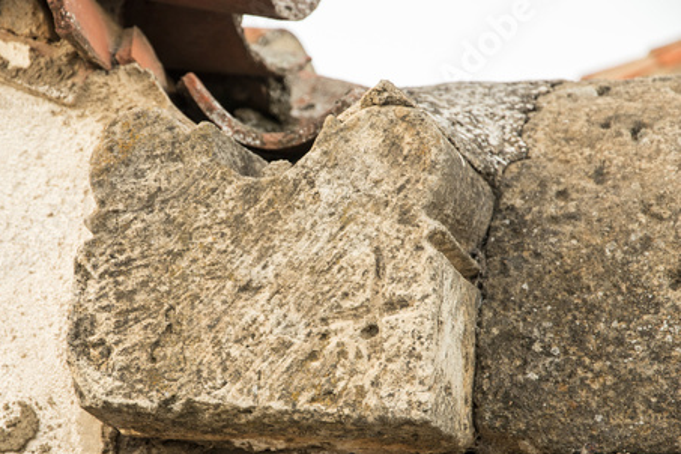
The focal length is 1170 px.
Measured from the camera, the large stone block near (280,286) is 117.2 cm away.
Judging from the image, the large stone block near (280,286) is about 40.0 cm long.
